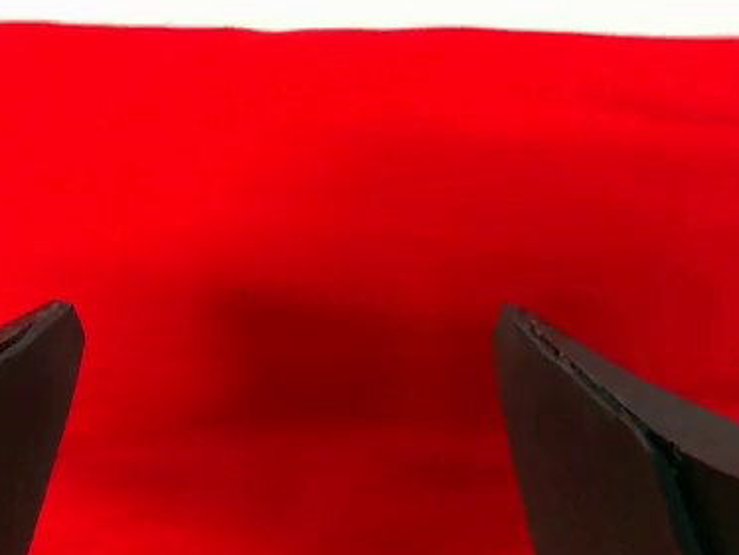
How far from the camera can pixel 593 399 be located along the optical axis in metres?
0.10

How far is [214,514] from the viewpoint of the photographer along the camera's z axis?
228 mm

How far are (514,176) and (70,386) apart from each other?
125 millimetres

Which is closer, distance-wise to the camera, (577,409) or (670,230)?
(577,409)

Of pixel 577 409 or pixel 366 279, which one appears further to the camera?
pixel 366 279

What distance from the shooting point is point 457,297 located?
0.21 metres

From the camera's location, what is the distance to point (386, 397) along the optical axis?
0.22 meters

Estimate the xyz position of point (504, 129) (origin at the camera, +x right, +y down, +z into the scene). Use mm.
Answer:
(36, -40, 207)

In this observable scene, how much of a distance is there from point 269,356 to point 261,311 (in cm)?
1.3

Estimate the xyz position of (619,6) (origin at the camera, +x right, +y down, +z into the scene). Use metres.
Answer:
(0.065, -0.071, 0.202)

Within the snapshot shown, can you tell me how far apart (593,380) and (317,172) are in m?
0.12

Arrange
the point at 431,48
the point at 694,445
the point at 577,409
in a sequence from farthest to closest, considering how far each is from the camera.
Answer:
the point at 431,48
the point at 577,409
the point at 694,445

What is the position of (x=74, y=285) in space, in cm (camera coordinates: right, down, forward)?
(-8.5, 0.2, 21.7)

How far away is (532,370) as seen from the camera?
12.9 cm

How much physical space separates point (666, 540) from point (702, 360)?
144 mm

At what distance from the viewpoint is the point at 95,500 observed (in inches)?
8.97

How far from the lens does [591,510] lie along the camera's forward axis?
0.337ft

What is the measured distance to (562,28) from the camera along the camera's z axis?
8.01 inches

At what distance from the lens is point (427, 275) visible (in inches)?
8.42

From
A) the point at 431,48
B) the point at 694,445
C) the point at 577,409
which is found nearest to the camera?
the point at 694,445

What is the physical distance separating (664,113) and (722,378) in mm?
72

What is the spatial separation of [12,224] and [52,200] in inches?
0.56
